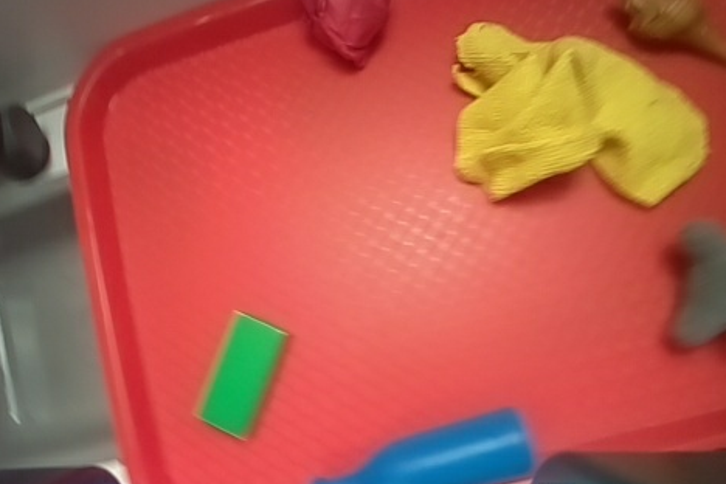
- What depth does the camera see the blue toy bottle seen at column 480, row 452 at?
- approximately 23.9 cm
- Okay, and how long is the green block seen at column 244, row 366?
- approximately 6.2 cm
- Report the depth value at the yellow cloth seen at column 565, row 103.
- approximately 22.6 cm
